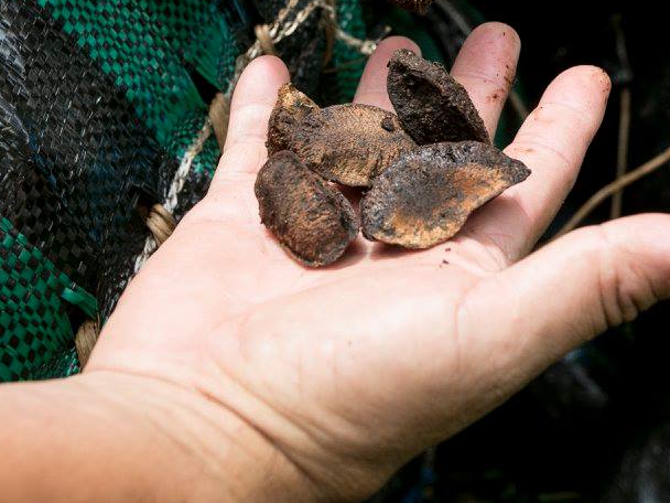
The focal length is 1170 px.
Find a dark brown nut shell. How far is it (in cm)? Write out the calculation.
Position in the image: (435, 192)
Edges: (363, 225), (515, 159)
Size in the image = √((515 - 363)² + (225 - 159)²) = 166 px
Physical size ≈ 4.2 cm
Distance from the camera = focal length · physical size / size in the image = 1170 · 4.2 / 166 = 29.6 cm
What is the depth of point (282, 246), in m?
0.295
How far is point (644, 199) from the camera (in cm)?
44.9
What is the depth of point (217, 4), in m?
0.347
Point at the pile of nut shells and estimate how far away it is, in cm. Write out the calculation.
Position in the image: (380, 163)
Edges: (257, 194), (490, 141)
Size in the image = √((490 - 257)² + (194 - 141)²) = 239 px
Physical size ≈ 6.4 cm
Distance from the camera = focal length · physical size / size in the image = 1170 · 6.4 / 239 = 31.3 cm
